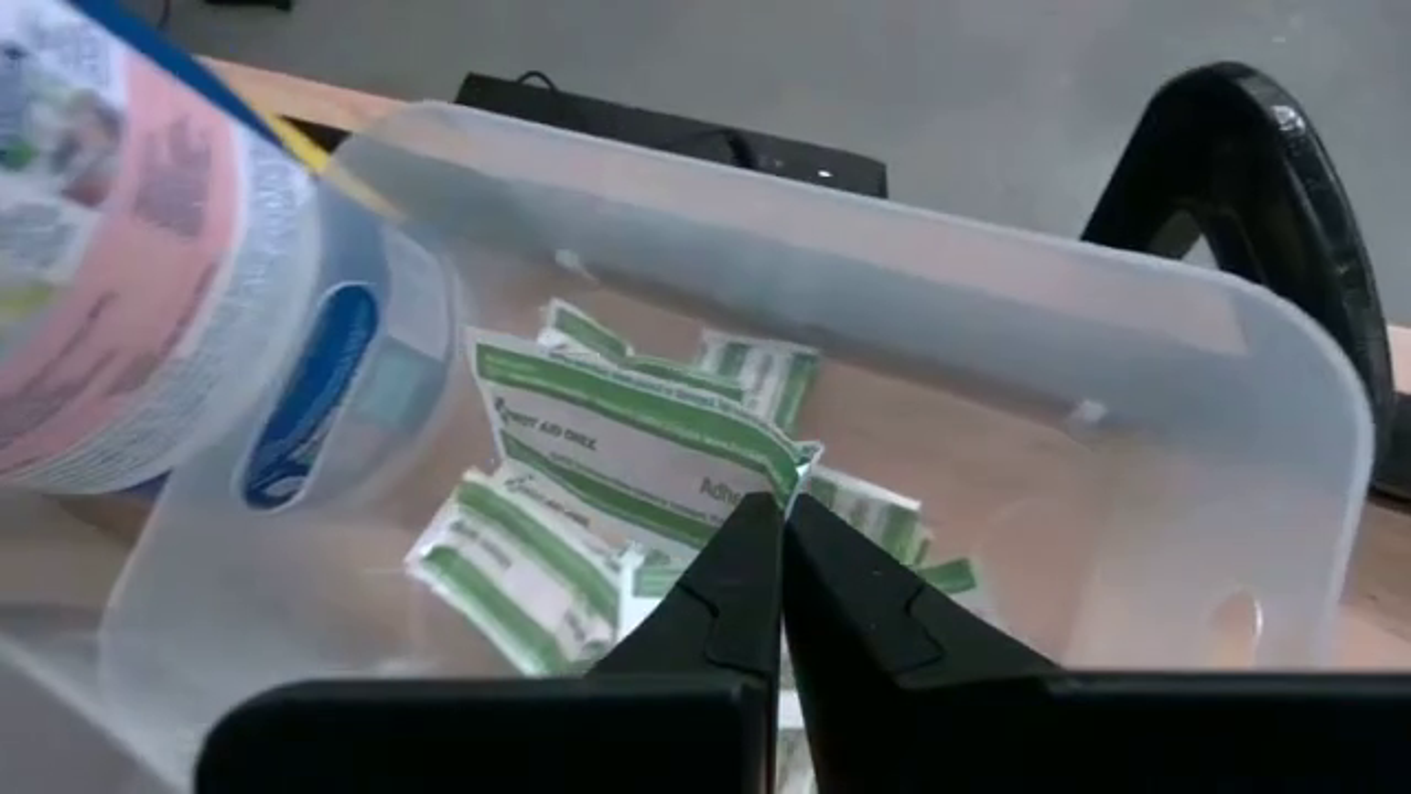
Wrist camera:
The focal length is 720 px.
the dark blue label at pixel (345, 327) width across (centimeters)	1.2
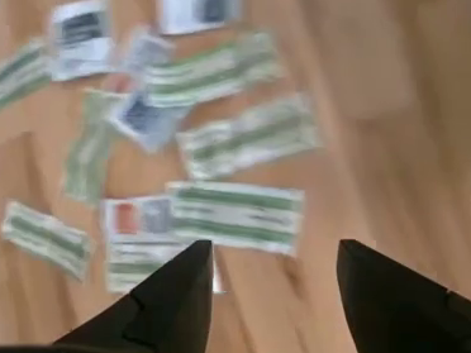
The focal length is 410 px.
the green-and-white strip at pixel (241, 215) width across (centimeters)	3.9
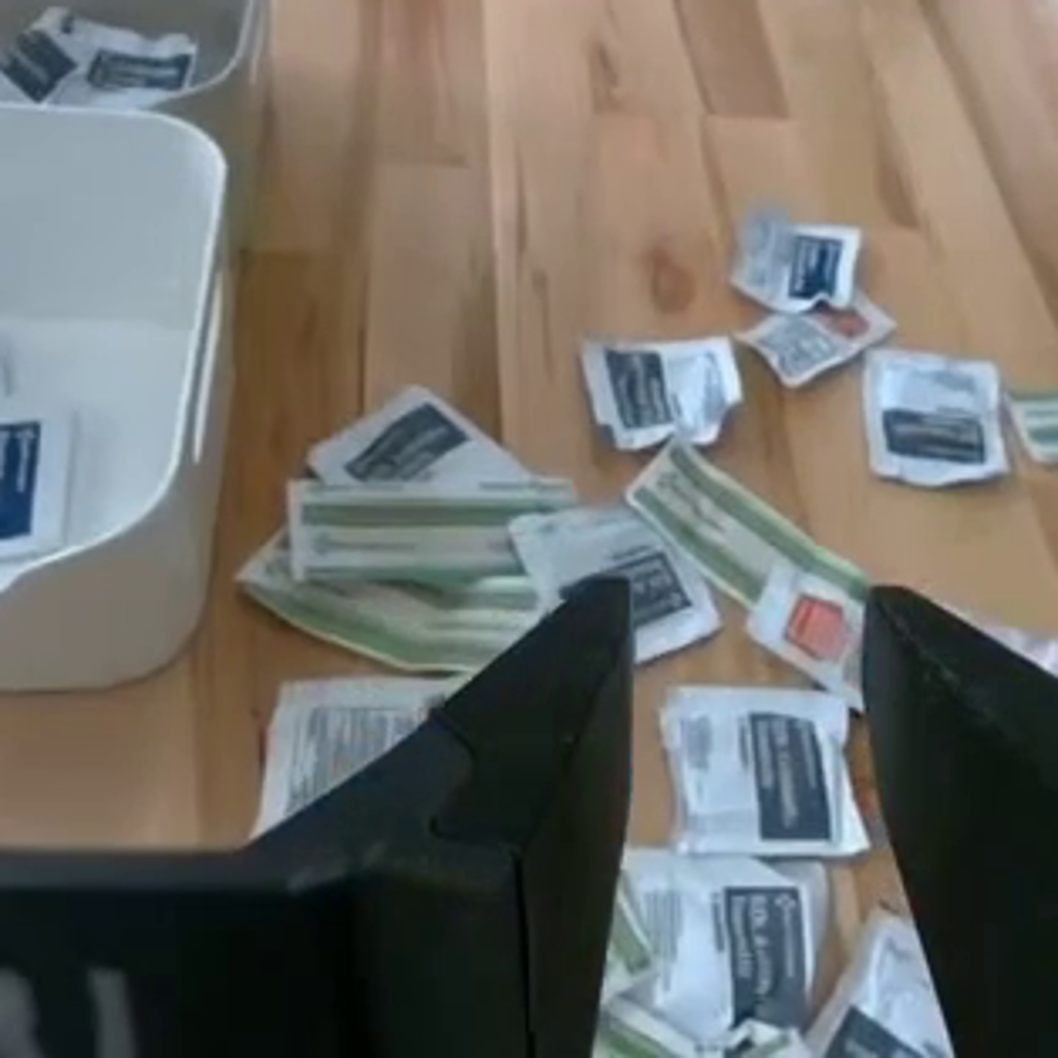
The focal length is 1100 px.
the small white sachet at pixel (935, 422) width across (centimeters)	4.9
